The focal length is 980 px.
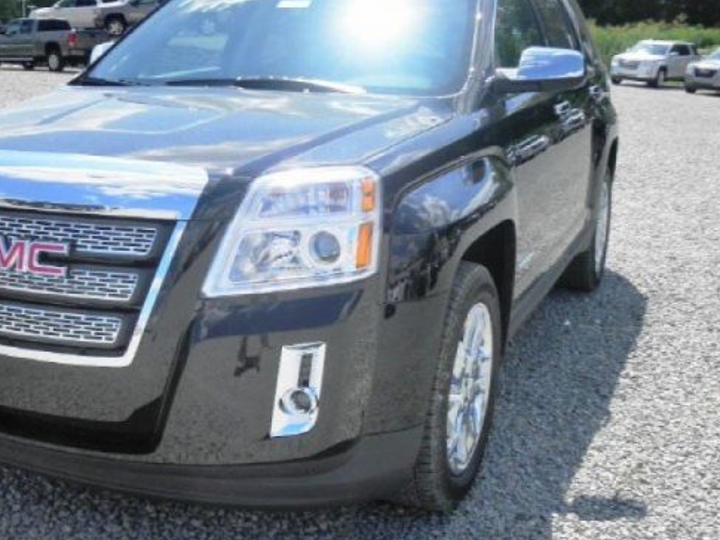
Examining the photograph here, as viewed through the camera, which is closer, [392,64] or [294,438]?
[294,438]

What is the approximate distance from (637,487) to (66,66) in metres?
30.4

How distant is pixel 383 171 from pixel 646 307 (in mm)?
3933

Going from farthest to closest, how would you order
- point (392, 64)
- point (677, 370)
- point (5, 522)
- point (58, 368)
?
point (677, 370) > point (392, 64) > point (5, 522) > point (58, 368)

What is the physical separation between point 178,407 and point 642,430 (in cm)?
239

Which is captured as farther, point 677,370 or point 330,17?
point 677,370

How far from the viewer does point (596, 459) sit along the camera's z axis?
13.0 feet

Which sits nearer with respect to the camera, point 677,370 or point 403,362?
point 403,362

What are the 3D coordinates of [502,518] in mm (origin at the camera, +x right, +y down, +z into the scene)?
(488, 857, 3411)

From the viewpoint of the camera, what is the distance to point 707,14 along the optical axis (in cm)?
6551

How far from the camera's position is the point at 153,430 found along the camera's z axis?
104 inches

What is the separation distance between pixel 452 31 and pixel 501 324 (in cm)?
116

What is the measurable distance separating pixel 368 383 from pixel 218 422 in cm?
44

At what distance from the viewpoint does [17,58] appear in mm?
31183

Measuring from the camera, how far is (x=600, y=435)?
4.21 m

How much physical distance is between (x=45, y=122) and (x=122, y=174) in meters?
0.73

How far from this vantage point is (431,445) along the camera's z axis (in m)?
3.06

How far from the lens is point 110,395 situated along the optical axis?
2.62 m

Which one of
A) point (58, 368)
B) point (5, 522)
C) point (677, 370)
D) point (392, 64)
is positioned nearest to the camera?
point (58, 368)

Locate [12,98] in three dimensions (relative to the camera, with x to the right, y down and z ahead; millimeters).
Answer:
(-6582, -3261, 18247)

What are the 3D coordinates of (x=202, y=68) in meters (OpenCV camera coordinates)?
(-0.66, -0.85, 4.13)

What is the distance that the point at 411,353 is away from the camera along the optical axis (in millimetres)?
2876

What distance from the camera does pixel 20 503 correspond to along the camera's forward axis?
3.23 m
